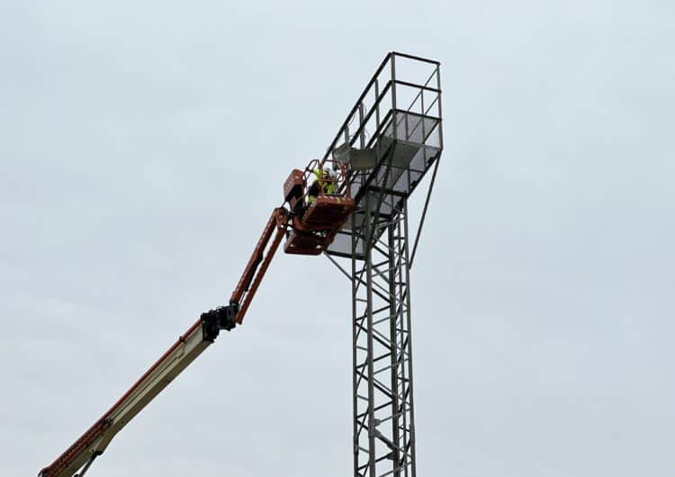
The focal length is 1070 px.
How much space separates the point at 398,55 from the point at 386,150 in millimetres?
2810

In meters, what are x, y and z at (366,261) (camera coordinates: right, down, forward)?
(0.77, 0.60, 28.14)

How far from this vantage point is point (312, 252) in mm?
29828

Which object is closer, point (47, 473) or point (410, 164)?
point (410, 164)

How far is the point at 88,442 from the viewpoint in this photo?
3397 centimetres

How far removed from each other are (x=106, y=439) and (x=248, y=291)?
7391mm

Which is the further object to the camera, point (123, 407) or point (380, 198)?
point (123, 407)

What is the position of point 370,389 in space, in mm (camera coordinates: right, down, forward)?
(821, 3766, 26812)

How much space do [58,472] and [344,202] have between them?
45.6 ft

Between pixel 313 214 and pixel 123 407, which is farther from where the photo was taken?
pixel 123 407

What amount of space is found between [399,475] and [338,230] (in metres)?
6.80

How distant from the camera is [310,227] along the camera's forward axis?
28.8 m

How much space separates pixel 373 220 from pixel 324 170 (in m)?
1.94

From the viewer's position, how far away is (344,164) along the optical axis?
28.6 m

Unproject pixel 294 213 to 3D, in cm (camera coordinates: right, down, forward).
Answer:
(-117, -68, 2939)

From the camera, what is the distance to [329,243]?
1158 inches

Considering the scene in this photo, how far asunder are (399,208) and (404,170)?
1.17 m

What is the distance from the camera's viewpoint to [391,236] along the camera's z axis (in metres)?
29.1

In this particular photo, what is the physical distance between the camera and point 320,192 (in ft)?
92.4

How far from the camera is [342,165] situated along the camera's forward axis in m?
28.6

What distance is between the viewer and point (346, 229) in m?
29.8
